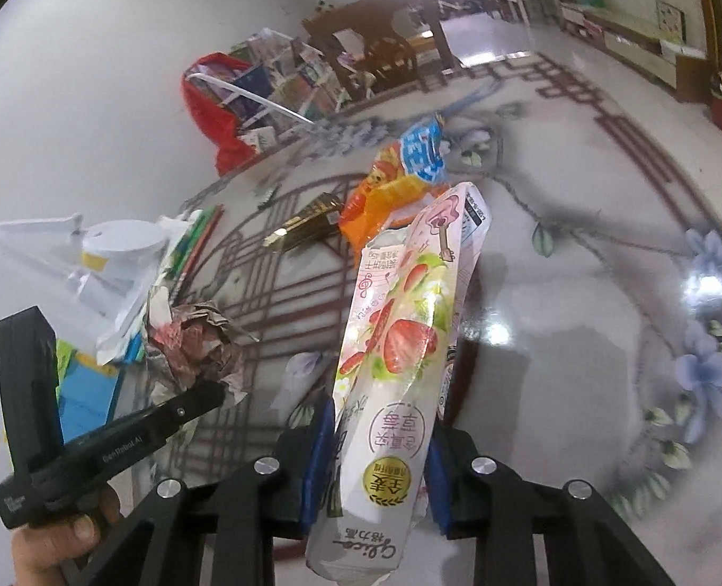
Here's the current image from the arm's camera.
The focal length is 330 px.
How far does the point at <498, 177> lie from the point of view of this shot? Tell me briefly.
Roughly 26.9 cm from the viewpoint.
Which one's nearer, the dark gold wrapper @ <305, 223> or the point at <370, 444>? Answer in a sentence.
The nearer one is the point at <370, 444>.
How far is the point at <431, 59> from where the picture was taken? Answer in a sentence.
That's 85.8 cm.
How far off is the white lamp @ <109, 249> from whoever took this picture? Answer in a sentence.
I'd say 38.0 cm.
Which is more close to camera, the point at <489, 273> or the long strawberry snack packet @ <400, 350>? Answer in a sentence.
The long strawberry snack packet @ <400, 350> is closer.
